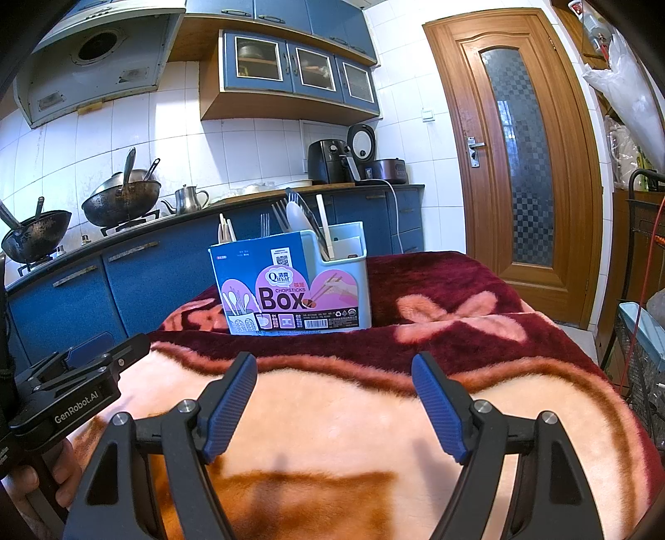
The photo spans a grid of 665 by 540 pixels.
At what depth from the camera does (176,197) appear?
3.041 feet

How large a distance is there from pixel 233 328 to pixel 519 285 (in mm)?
1475

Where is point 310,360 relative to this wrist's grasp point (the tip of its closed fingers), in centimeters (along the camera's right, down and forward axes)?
(-2.3, 3.2, 10.3)

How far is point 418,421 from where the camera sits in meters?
0.145

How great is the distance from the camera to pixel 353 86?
1.221m

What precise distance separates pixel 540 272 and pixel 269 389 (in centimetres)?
150.7

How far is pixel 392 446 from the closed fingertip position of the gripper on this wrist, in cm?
6.9

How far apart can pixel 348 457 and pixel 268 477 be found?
5.0cm

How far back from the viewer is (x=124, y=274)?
510 mm

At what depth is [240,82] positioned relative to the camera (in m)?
0.779

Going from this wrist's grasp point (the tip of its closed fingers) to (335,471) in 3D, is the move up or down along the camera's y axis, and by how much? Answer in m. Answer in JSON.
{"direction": "down", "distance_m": 0.069}

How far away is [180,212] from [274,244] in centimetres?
96.2

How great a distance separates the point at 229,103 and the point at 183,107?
0.276 meters

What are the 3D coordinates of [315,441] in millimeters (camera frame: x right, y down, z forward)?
(-11, 99, 144)

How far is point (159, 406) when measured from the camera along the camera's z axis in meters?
0.179

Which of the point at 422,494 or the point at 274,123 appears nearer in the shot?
the point at 422,494

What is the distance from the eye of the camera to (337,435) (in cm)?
14.7

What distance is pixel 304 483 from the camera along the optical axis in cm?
11.1

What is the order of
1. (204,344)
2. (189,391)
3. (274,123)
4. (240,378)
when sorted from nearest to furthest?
(240,378) → (189,391) → (204,344) → (274,123)

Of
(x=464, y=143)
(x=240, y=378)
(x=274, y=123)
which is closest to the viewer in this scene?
(x=240, y=378)

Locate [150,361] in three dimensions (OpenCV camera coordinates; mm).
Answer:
(-235, 94, 256)

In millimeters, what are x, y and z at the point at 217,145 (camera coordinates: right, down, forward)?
(-597, -732, 1061)

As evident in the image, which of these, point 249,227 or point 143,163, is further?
point 143,163

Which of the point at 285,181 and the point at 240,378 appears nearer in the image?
the point at 240,378

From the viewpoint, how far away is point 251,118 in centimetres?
114.9

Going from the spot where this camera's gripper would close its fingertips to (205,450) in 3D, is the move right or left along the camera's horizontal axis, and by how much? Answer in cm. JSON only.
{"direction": "left", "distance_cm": 3.9}

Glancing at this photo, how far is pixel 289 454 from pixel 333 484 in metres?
0.038
